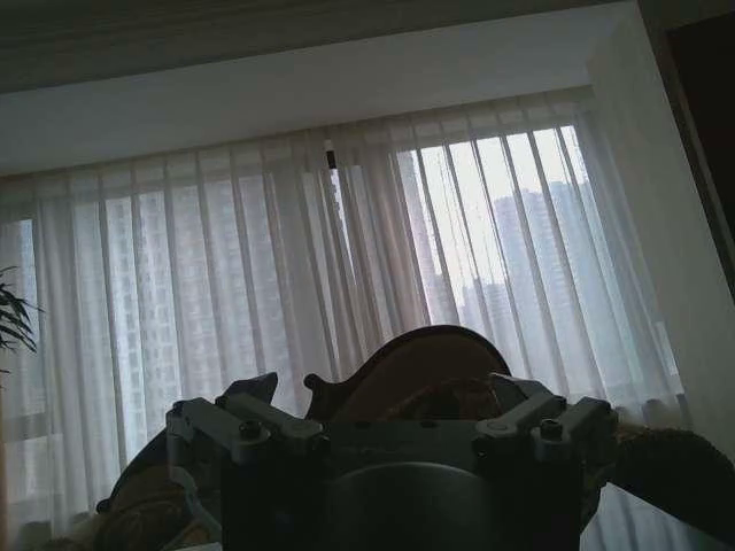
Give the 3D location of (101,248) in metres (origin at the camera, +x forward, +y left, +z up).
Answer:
(2.510, 1.472, 0.173)

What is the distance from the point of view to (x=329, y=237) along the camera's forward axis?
8.385ft

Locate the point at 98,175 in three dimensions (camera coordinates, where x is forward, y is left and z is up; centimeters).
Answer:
(257.8, 153.4, 60.4)

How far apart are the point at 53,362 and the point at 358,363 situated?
1653mm

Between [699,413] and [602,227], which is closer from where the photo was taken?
[699,413]

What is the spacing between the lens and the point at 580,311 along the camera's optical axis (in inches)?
98.79

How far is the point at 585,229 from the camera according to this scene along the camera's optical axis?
259.9cm

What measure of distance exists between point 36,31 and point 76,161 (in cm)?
79.7

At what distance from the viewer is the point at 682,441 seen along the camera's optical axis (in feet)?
3.120

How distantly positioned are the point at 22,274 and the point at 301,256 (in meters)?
1.565

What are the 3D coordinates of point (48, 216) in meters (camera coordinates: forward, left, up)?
(2.541, 1.796, 0.360)

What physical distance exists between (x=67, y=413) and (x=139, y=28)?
1.939 metres

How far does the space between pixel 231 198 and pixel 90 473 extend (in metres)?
1.639

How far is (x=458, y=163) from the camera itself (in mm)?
2666

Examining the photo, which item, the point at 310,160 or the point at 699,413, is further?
the point at 310,160

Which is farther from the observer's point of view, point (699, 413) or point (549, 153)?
point (549, 153)

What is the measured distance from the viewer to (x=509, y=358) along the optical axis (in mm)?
2451

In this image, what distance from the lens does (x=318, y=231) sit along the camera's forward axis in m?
2.559

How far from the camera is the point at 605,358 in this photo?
246.2 centimetres

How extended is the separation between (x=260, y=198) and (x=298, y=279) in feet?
1.730

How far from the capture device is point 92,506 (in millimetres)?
2252
